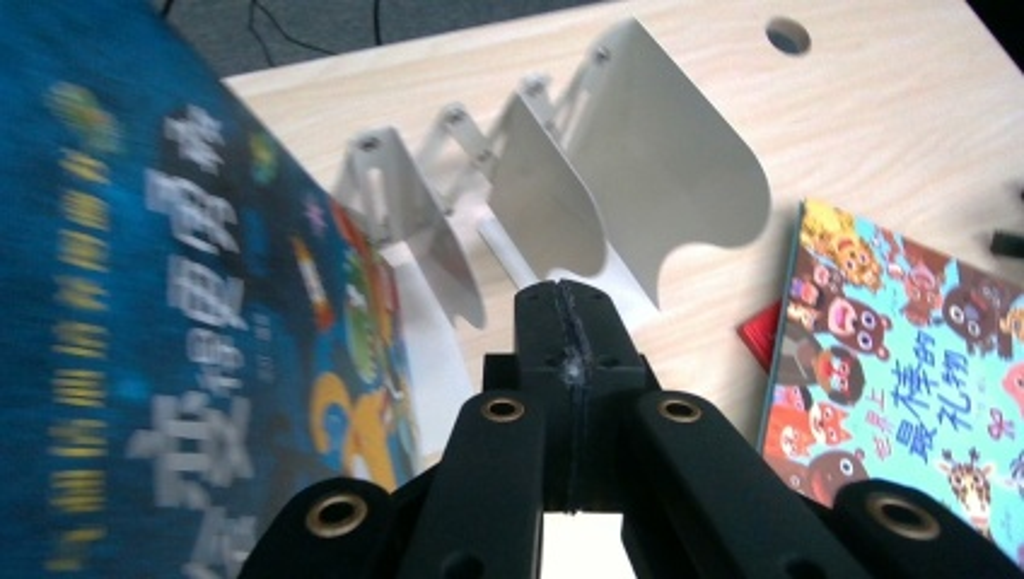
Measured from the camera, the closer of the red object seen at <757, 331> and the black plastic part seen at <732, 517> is the black plastic part.
